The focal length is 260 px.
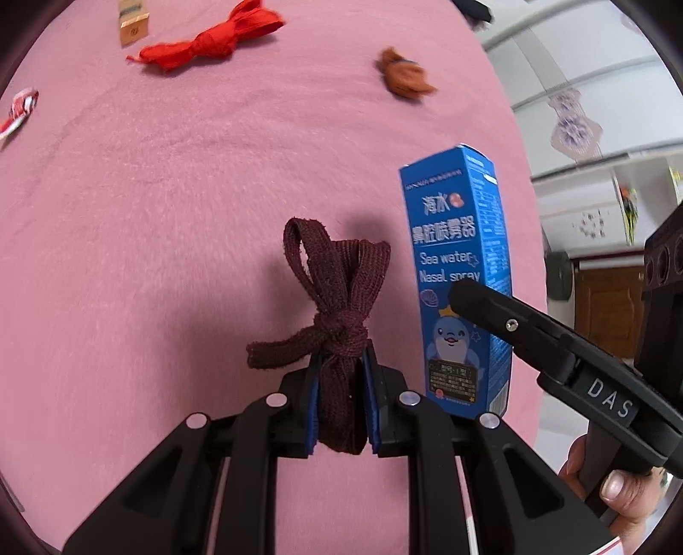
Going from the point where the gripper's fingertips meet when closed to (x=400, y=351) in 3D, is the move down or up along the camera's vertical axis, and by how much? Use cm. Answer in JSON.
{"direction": "down", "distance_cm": 2.7}

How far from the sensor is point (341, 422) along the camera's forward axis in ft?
0.314

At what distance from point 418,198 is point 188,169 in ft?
0.560

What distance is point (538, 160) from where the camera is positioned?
3.631ft

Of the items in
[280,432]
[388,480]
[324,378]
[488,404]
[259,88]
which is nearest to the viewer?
[280,432]

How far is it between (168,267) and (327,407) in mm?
147

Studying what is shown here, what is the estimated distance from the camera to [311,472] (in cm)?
19.4

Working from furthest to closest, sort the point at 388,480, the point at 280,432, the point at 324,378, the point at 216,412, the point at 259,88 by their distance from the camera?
1. the point at 388,480
2. the point at 259,88
3. the point at 216,412
4. the point at 324,378
5. the point at 280,432

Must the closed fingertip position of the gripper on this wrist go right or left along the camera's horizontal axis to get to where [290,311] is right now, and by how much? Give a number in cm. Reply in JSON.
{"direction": "left", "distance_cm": 3.9}

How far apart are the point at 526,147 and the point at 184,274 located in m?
1.813

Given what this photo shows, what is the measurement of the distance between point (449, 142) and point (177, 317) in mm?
359

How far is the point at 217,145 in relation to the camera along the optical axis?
0.175 metres

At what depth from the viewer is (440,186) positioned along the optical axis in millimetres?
123

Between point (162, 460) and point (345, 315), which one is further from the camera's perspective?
point (345, 315)

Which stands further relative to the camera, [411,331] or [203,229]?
[411,331]

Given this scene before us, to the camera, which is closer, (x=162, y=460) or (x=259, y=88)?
(x=162, y=460)

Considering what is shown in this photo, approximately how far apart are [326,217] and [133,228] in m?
0.157

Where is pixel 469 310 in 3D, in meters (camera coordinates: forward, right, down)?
(0.109, 0.057, 0.011)

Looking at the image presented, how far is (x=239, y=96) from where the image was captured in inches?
7.12

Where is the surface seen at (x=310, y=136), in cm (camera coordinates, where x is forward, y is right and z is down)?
(21.0, -2.9, -13.5)

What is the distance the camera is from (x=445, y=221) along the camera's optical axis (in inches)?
4.95

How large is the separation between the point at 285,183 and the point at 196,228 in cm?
8.0

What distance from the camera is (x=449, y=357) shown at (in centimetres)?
13.8

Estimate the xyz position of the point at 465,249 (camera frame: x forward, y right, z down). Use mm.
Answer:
(121, 61, -18)

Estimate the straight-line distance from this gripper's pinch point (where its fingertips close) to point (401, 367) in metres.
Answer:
0.129

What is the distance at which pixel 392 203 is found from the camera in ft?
0.794

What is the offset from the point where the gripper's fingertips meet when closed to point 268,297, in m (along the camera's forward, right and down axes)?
(0.059, -0.055, -0.026)
